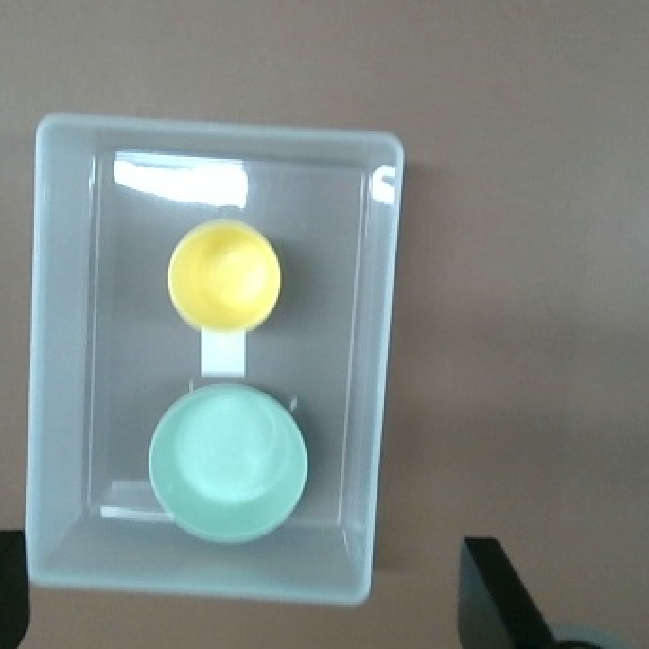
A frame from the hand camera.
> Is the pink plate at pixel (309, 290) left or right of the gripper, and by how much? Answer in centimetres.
not in this picture
> Does the photo show a bowl?
yes
